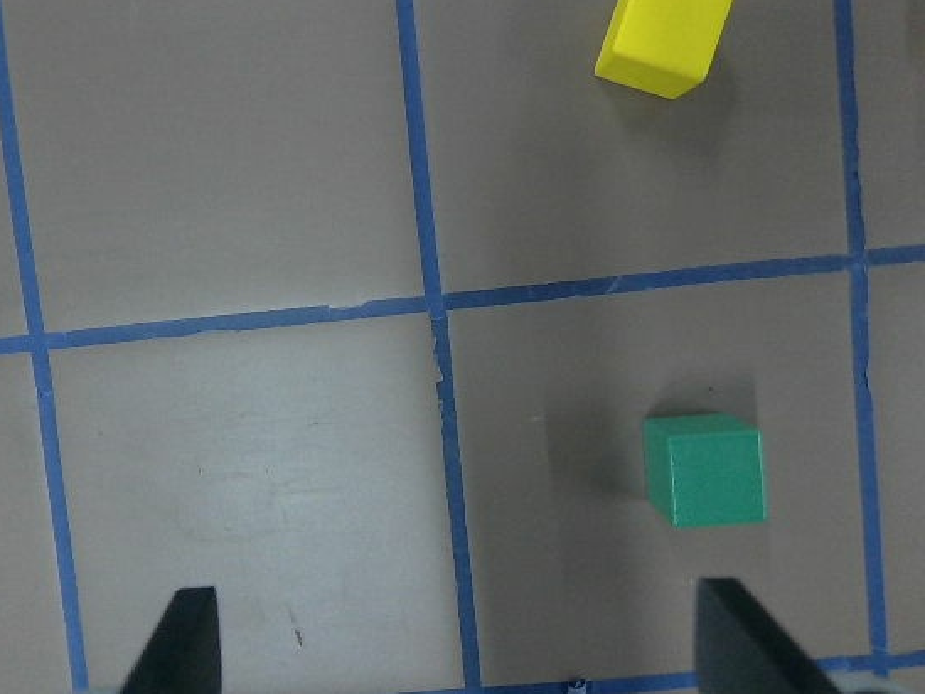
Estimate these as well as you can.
[request] Looking at the frame, which way is the green cube at <701, 459> from the yellow cube at <668, 21>, up or down?
[reply] Down.
[request] Does the green cube at <701, 459> measure under 4.9 inches across? (Y/N)
[reply] Y.
